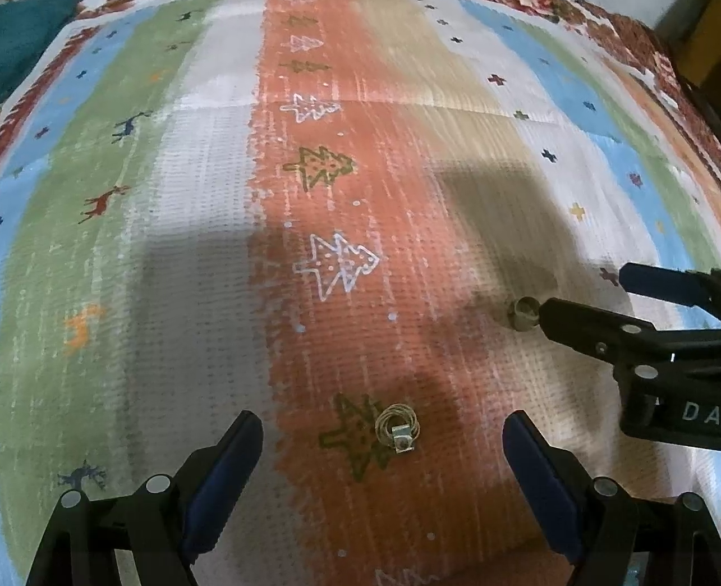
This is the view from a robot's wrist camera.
**Question:** Estimate how far from the lens pixel 587,452 is. Use inches. Tell me briefly.
**Answer:** Pixel 587,452 appears at a camera distance of 5.7 in.

**Question:** Please give distance of pixel 308,497 from pixel 587,452. Use inches. Tell me briefly.
**Answer:** Going straight from pixel 308,497 to pixel 587,452 covers 5.9 in.

**Question:** pixel 504,205 or pixel 381,65 nearer to camera
Tell me briefly.
**Answer:** In the comparison between pixel 504,205 and pixel 381,65, the closer to the camera is pixel 504,205.

**Question:** how much farther is pixel 111,168 compared to pixel 640,399
Use inches. Tell me briefly.
**Answer:** In this image, pixel 111,168 is behind pixel 640,399 by roughly 4.7 in.

